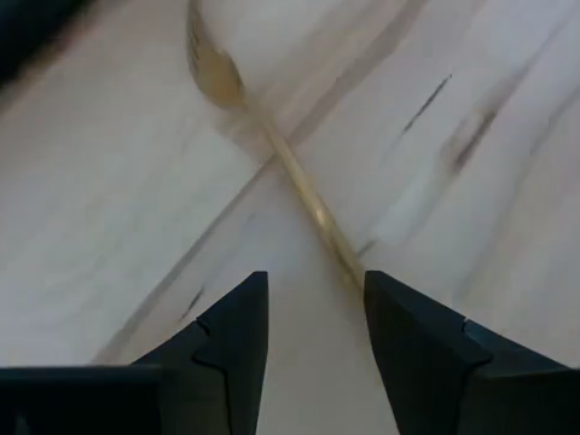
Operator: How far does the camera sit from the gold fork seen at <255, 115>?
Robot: 14 centimeters from the camera.
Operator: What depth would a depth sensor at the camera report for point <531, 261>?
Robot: 13 centimeters.
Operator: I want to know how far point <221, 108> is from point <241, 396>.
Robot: Roughly 10 centimeters.
